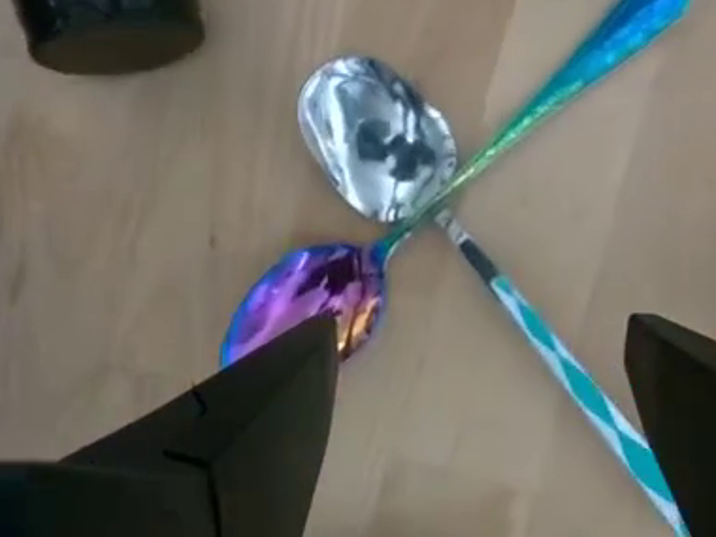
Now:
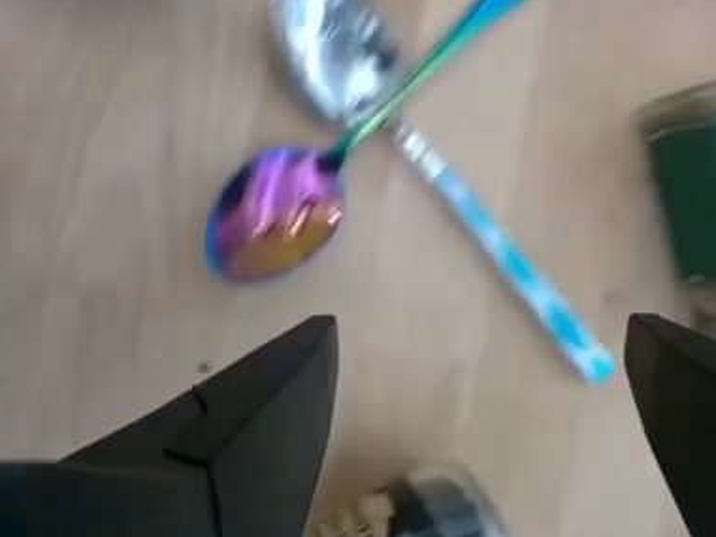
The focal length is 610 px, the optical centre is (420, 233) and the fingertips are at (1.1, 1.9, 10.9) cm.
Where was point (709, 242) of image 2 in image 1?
out of view
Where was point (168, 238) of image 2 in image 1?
[211, 331]
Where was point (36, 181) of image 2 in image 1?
[98, 271]
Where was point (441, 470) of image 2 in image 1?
out of view
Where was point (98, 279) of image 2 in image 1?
[150, 367]
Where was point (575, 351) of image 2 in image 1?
[656, 498]
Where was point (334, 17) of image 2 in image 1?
[362, 113]
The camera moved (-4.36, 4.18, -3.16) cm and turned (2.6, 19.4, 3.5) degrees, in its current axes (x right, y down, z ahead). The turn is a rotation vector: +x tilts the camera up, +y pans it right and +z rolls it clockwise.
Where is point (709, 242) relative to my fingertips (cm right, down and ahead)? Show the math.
Same point in image 1: out of view, so can't triangulate
Estimated depth ≈ 22.3 cm
Right of the camera = (x - centre x) · depth / focal length = (709 - 420) · 22.3 / 610 = 10.6 cm
Down from the camera = (y - centre y) · depth / focal length = (242 - 233) · 22.3 / 610 = 0.3 cm
From the fingertips = (right, down, depth) - fingertips = (10.6, 0.3, 22.3) - (1.1, 1.9, 10.9) = (9.5, -1.6, 11.4) cm
Between the fingers? no
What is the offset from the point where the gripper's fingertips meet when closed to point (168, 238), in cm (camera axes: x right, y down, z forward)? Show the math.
Same point in image 1: (211, 331)
Lens distortion: small
Without the rotation = (211, 331) rotated by (-2.6, -19.4, -3.5) degrees = (-56, 406)
Parallax in x = -56 - 168 = -224 px
Pixels from centre = -56 - 420 = -476 px
Depth = (focal length · move right - pixels from centre · move ahead) / parallax = (610 · (-4.36) - (-476) · (-3.16)) / (-224) = (-2659.6 - 1504.16) / (-224) = -4163.76 / (-224) = 18.6 cm
Right of the camera = (x - centre x) · depth / focal length = (168 - 420) · 18.6 / 610 = -7.7 cm
Down from the camera = (y - centre y) · depth / focal length = (238 - 233) · 18.6 / 610 = 0.2 cm
From the fingertips = (right, down, depth) - fingertips = (-7.7, 0.2, 18.6) - (1.1, 1.9, 10.9) = (-8.8, -1.7, 7.7) cm
Between the fingers? no
